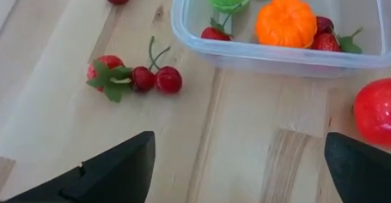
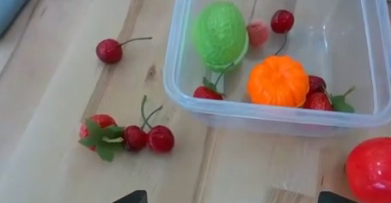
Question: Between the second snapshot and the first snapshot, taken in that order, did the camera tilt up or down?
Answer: down

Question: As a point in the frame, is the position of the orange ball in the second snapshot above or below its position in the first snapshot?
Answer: below

